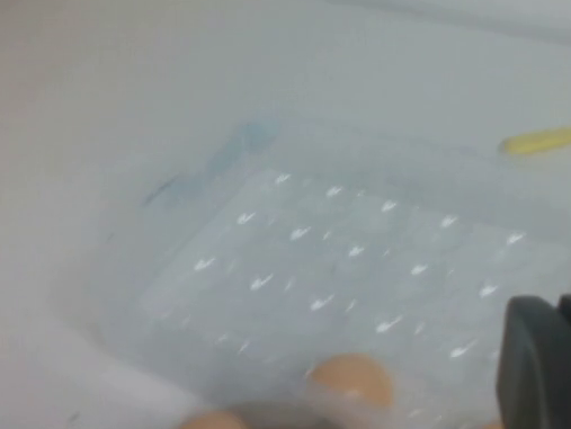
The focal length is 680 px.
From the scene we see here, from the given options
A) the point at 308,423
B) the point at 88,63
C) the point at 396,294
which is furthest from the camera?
the point at 88,63

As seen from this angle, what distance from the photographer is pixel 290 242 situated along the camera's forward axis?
0.510 metres

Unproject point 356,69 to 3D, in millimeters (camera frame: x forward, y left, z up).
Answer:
(692, -72, 148)

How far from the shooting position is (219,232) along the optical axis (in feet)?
1.748

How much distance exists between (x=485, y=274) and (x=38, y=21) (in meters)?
0.703

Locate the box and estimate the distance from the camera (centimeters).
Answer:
(330, 265), 48.7 centimeters

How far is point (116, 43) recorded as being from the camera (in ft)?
2.693

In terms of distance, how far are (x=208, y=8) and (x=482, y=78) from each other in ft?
1.230

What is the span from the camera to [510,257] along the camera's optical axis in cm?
46.5

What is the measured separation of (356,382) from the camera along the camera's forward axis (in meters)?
0.374

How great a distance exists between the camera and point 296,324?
45.2 cm

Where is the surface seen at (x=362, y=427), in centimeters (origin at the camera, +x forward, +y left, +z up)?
(36.7, -4.1, -11.5)

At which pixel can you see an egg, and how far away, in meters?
(353, 380), 0.375 meters

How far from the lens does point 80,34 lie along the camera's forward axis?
2.809 ft

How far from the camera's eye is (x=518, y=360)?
107mm

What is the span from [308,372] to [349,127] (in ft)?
0.861

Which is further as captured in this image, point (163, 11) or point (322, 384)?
point (163, 11)

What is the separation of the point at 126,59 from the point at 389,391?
55.2cm

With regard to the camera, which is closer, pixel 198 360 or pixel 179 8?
pixel 198 360
